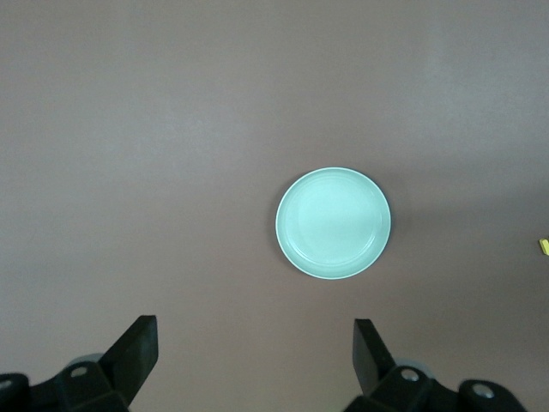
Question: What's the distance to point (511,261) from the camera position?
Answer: 23.9 inches

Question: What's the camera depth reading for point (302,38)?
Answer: 21.9 inches

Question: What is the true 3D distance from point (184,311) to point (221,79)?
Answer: 17.0 inches

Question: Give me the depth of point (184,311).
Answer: 25.0 inches

